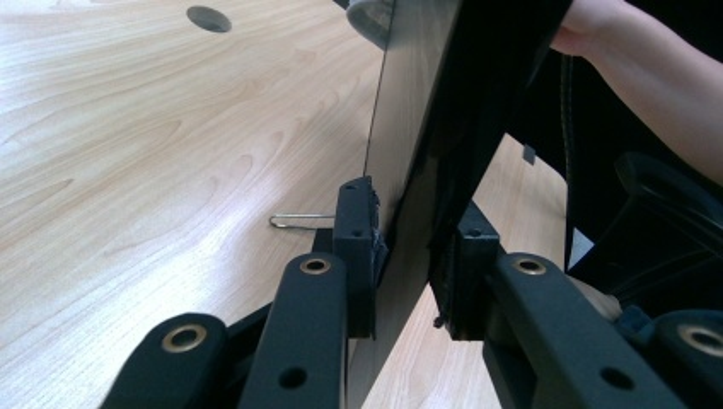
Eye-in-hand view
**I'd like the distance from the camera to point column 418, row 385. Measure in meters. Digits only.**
0.274

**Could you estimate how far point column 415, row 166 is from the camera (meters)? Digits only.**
0.073

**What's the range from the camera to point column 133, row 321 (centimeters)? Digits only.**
21.8

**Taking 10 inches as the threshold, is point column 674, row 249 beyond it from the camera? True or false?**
True

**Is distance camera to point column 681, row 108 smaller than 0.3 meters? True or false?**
False

